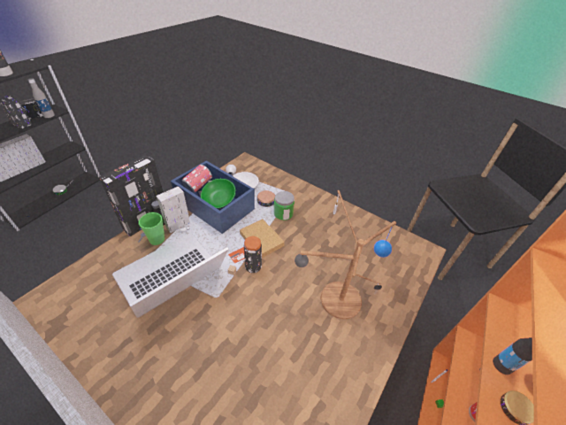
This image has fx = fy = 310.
Tell me how far it is between the jar at (284, 205) and the can at (196, 178).

~1.3 ft

Would the can at (196, 178) be more than 3.3 ft from the camera in this shot?

yep

Compute the depth difference, the jar at (284, 205) minus the spot at (399, 330).

~0.9 ft

Tell me the distance between the camera and the box at (173, 209).

~4.0 ft

